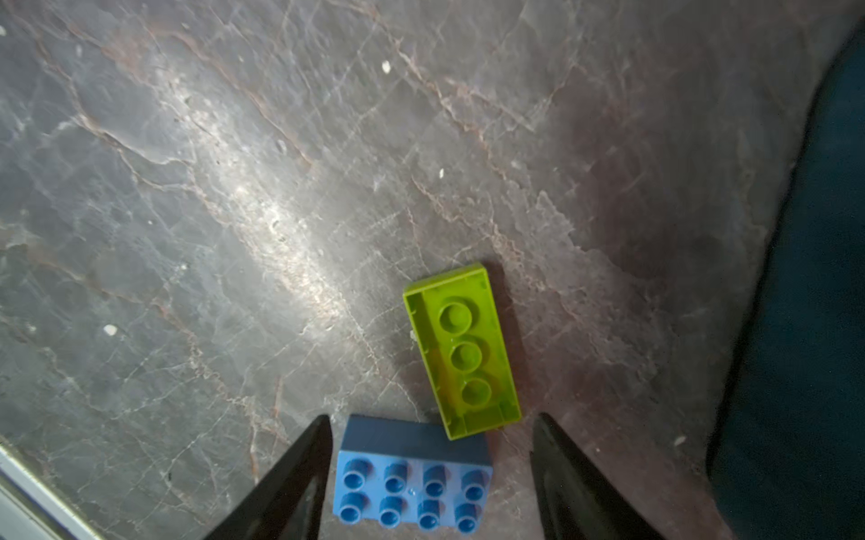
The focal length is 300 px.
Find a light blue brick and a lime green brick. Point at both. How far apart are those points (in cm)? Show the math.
Light blue brick: at (410, 477), depth ≈ 12.3 cm
Lime green brick: at (448, 302), depth ≈ 11.3 cm
Difference across the image ≈ 6.9 cm
Depth difference = 12.3 - 11.3 = 1.0 cm
Straight-line distance = √(difference across the image² + depth difference²) = √(6.9² + 1.0²) = 7.0 cm
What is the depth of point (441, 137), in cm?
11.1
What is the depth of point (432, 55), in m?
0.10
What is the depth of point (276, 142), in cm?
11.0
